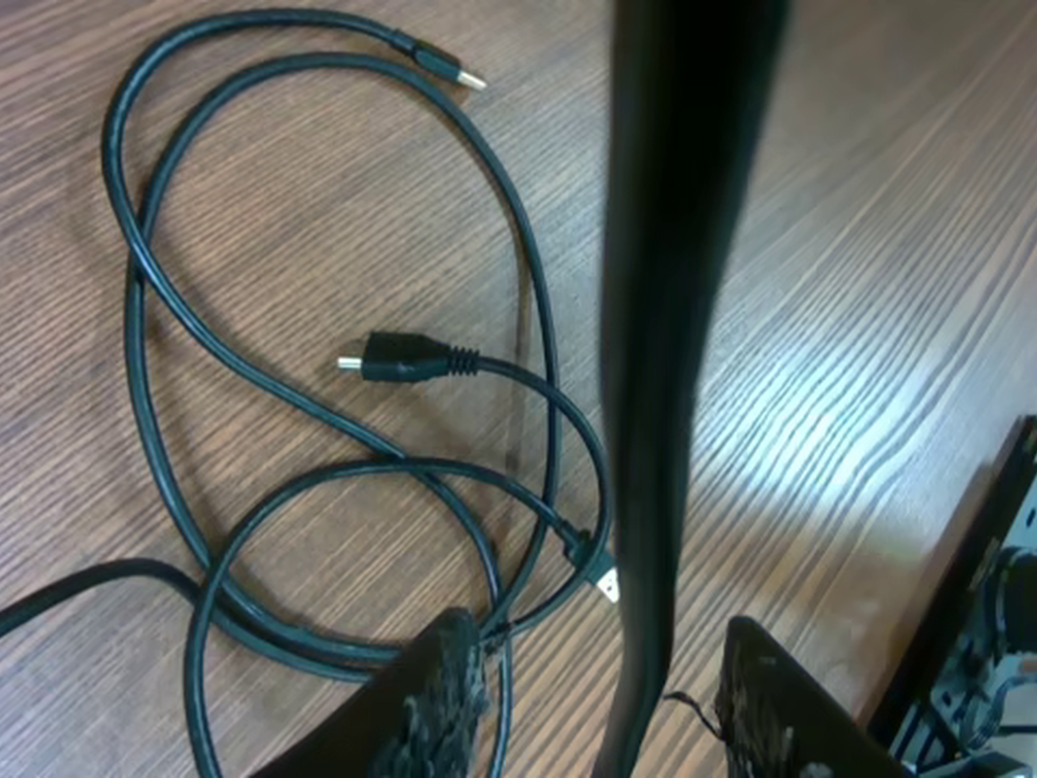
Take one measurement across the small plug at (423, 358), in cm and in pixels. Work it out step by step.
True size ~ 4.1 cm
Opposite edges: (362, 355), (474, 362)
Apparent size = sqrt((474 - 362)**2 + (362 - 355)**2) = 112 px
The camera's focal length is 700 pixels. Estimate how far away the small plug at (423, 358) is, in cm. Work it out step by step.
Distance = focal length * true size / apparent size = 700 * 4.1 / 112 = 25.6 cm
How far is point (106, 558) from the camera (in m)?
0.227
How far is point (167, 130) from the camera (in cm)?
24.1
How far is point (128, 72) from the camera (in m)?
0.227
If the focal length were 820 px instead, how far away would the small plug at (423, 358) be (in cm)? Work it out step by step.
Distance = focal length * true size / apparent size = 820 * 4.1 / 112 = 30.0 cm
